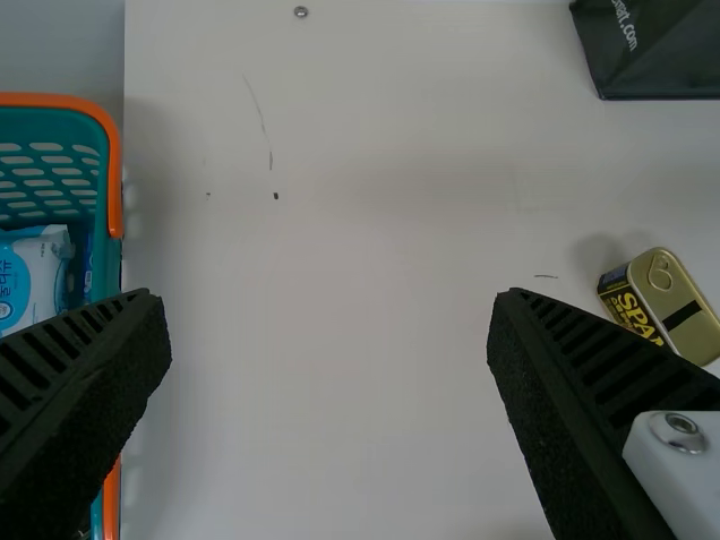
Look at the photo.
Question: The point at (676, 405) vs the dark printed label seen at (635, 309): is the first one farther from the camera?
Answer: nope

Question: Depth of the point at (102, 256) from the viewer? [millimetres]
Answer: The camera is 298 millimetres from the point at (102, 256).

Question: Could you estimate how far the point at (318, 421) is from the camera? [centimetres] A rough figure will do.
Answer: About 35 centimetres.

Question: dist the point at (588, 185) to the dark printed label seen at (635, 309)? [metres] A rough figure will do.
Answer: Somewhere around 0.14 metres.

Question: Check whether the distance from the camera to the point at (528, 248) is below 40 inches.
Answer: yep

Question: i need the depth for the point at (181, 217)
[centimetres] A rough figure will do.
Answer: Its depth is about 37 centimetres.

